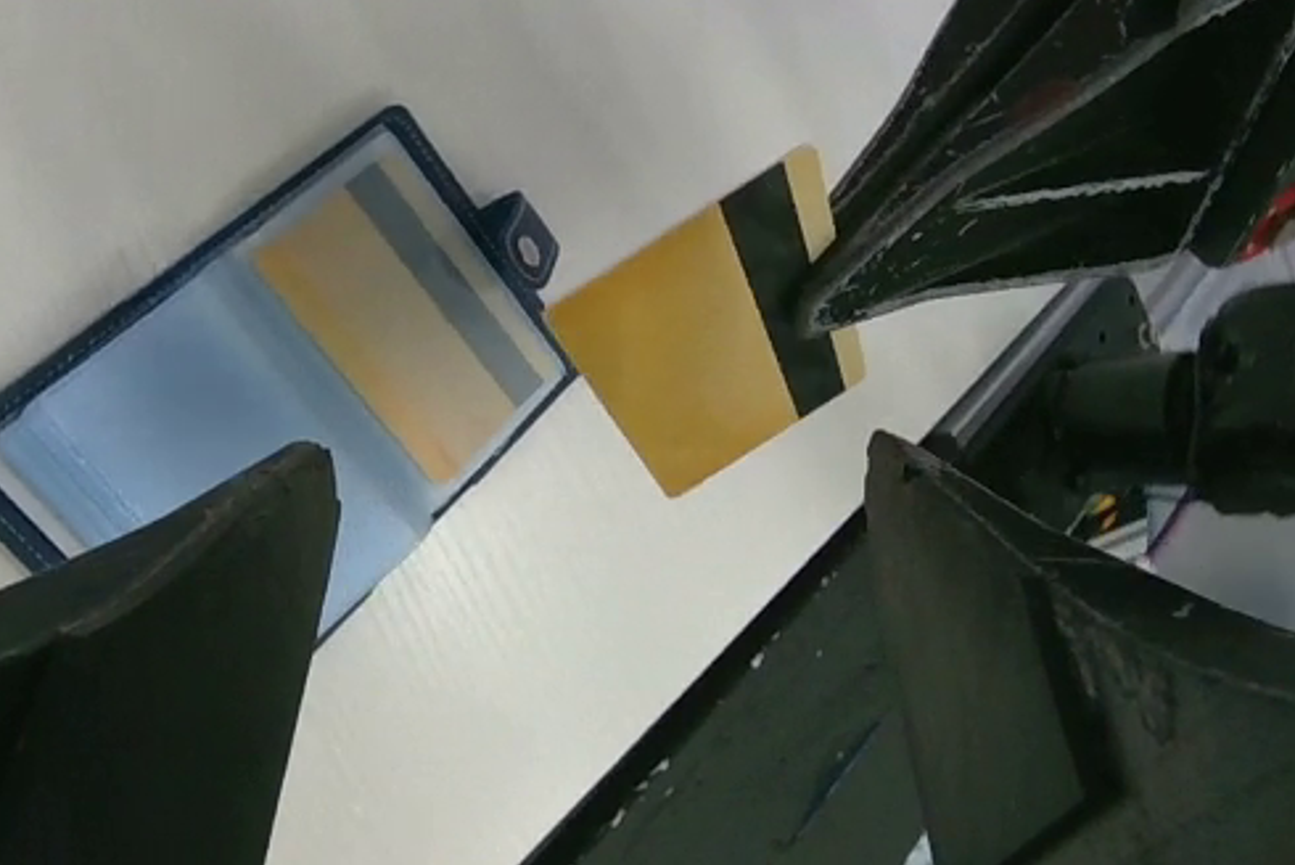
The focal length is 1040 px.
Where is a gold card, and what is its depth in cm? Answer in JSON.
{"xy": [677, 337], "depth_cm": 18.5}
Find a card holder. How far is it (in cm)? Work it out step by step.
Position in the image: (355, 316)
Edge pixels: (177, 264), (397, 562)
Size in the image = √((397 − 177)² + (562 − 264)²) = 370 px
Real size ≈ 10.2 cm
Distance from the camera = focal length × real size ÷ size in the image = 1040 × 10.2 ÷ 370 = 28.7 cm
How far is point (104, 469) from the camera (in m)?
0.251
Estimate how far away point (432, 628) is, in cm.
30.5
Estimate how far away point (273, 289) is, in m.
0.279
